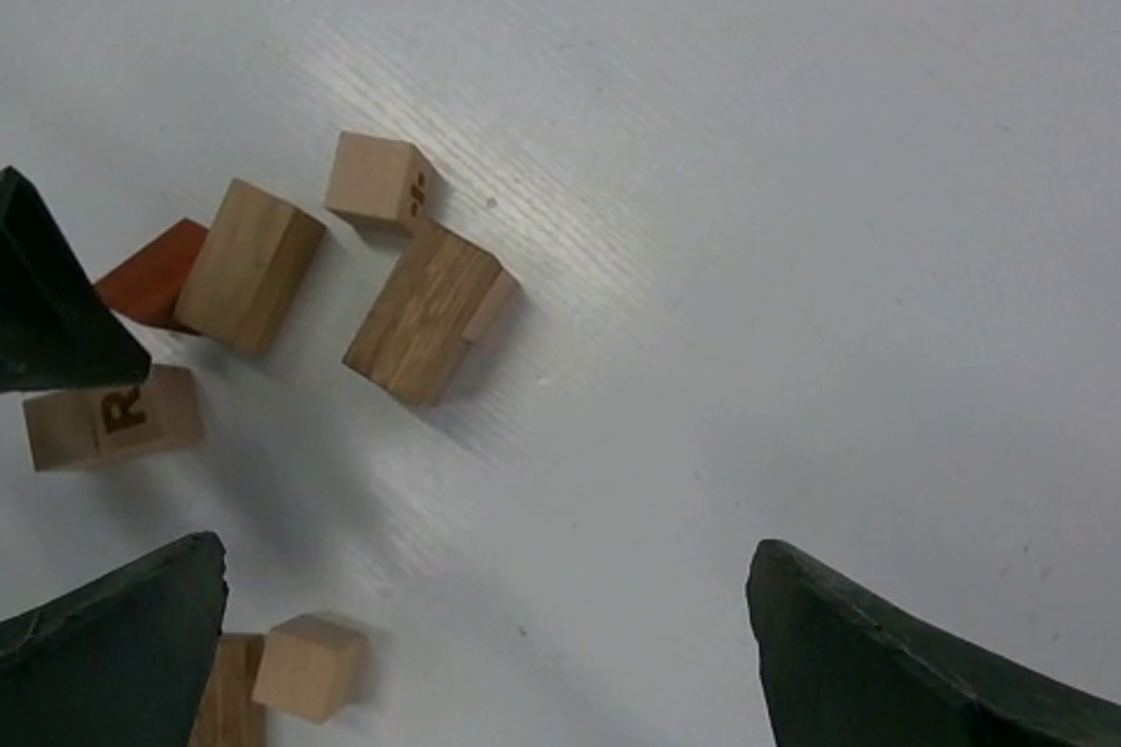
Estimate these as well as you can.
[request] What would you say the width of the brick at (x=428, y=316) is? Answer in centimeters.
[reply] 3.9 cm.
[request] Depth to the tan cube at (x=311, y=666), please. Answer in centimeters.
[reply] 34.4 cm.
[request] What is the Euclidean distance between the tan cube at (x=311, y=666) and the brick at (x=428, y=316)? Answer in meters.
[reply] 0.138 m.
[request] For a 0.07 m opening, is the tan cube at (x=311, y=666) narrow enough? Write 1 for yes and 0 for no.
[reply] 1
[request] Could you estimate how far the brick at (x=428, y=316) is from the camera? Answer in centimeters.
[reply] 32.0 cm.
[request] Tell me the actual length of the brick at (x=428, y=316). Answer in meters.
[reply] 0.058 m.
